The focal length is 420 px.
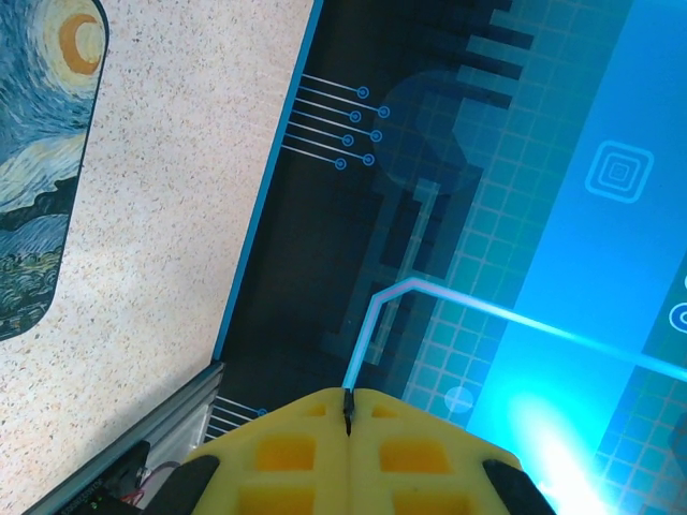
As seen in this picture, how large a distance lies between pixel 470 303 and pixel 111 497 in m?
0.505

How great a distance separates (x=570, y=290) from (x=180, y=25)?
0.591 meters

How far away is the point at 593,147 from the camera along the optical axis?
1.940 feet

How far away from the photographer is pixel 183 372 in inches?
20.95

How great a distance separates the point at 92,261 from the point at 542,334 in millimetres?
589

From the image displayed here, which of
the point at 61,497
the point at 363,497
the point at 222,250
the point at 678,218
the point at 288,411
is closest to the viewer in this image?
the point at 363,497

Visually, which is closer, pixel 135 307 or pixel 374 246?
pixel 135 307

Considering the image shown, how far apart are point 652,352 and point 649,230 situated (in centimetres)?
17.9

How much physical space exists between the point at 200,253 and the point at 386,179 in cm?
30.3

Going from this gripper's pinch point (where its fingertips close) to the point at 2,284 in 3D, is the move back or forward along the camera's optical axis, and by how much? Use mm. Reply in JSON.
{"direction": "forward", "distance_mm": 51}

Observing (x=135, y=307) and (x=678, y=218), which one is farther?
(x=678, y=218)

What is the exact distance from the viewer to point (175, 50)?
31.3cm

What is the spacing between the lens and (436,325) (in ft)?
2.117

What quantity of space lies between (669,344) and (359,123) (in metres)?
0.557

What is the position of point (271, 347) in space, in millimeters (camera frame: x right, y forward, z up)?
(-119, 685, -148)

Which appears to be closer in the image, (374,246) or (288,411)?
(288,411)

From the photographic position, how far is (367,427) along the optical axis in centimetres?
7.1

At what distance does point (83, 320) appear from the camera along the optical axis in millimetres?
308

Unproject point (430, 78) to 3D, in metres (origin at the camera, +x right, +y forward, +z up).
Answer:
(0.129, 0.614, 0.263)

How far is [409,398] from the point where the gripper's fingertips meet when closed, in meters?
0.608

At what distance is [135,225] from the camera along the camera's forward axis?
0.336 m

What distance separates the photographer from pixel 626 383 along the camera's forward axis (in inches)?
24.05

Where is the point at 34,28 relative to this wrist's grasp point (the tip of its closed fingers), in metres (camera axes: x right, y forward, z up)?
(-0.094, 0.032, 0.103)

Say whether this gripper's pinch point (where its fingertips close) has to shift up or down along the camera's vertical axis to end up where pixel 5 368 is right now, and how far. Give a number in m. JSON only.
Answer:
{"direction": "down", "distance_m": 0.034}

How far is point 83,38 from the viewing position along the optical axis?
14.2cm

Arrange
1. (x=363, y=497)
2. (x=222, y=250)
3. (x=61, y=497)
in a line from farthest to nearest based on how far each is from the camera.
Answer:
(x=222, y=250) > (x=61, y=497) > (x=363, y=497)

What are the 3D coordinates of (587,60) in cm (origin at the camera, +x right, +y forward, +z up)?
(34.4, 58.2, 27.7)
